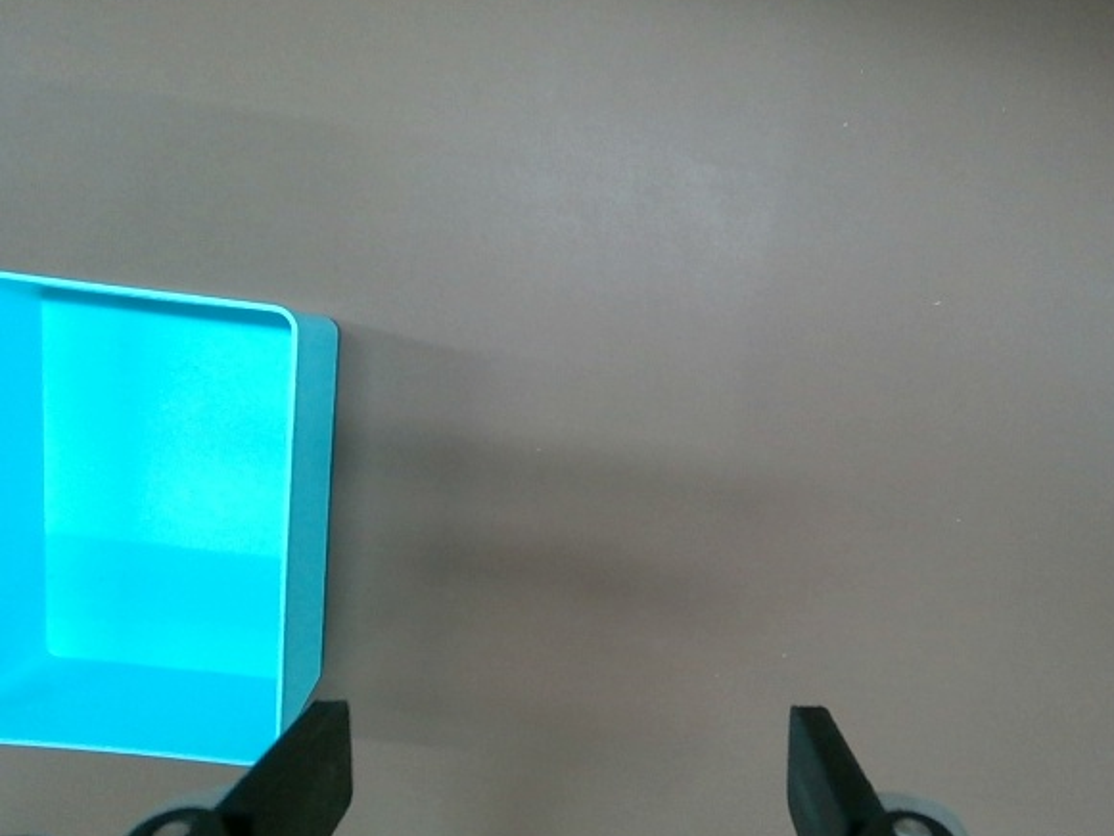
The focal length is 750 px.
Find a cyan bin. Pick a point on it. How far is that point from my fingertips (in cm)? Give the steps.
Where the fingertips would meet: at (572, 720), depth ≈ 16.4 cm
Cyan bin: at (167, 417), depth ≈ 57.7 cm
Ahead = object depth - fingertip depth = 57.7 - 16.4 = 41.3 cm
Right of the fingertips ≈ -34.3 cm
Down from the fingertips ≈ -8.0 cm
Straight-line distance = √(ahead² + right² + down²) = √(41.3² + (-34.3)² + (-8.0)²) = 54.3 cm
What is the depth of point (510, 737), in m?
0.63
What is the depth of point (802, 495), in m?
0.60
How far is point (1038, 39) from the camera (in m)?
0.55
